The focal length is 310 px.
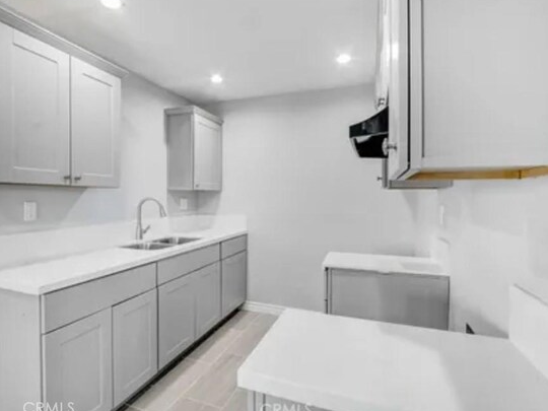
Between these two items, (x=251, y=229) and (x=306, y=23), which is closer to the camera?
(x=306, y=23)

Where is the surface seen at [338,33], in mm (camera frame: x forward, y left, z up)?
(2135, -440, 1182)

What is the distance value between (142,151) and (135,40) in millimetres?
997

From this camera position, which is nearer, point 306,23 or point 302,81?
point 306,23

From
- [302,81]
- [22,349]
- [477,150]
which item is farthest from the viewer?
[302,81]

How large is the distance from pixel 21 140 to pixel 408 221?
3.06 m

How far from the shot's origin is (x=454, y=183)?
5.77ft

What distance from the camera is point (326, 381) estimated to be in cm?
76

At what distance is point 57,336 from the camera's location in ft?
4.60

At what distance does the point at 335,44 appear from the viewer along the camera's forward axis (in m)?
2.28

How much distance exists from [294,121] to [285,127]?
0.39 ft

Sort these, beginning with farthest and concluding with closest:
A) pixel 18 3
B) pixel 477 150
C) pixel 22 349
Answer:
pixel 18 3, pixel 22 349, pixel 477 150

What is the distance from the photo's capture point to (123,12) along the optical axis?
1.80 meters

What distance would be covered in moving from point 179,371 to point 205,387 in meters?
0.29

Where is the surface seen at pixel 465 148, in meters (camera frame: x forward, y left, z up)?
(0.63, -0.38, 0.11)

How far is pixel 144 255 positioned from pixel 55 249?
590mm

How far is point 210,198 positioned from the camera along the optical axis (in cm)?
366

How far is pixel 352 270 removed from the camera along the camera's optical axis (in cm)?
207

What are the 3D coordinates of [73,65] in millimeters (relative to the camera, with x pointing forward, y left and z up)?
(1801, 1220, 852)

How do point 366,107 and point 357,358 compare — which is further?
point 366,107

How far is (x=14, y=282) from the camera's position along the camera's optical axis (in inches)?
54.3

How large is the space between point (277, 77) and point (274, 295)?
2293 millimetres

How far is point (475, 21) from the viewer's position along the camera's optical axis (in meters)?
0.63
